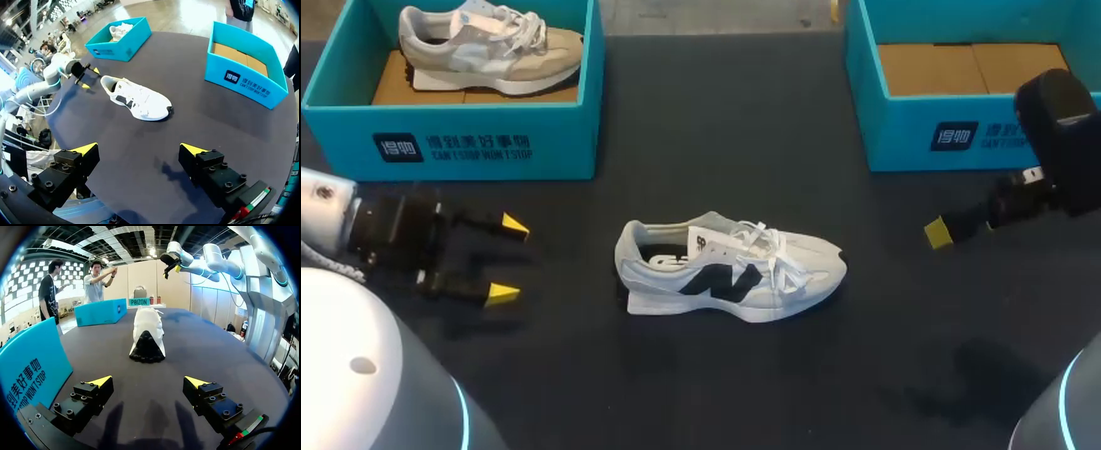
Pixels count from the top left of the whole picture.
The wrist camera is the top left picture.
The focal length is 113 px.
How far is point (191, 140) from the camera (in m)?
0.325
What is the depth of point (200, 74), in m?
0.411
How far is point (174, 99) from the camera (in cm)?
40.9
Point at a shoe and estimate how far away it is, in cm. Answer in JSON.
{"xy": [137, 99], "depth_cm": 37.9}
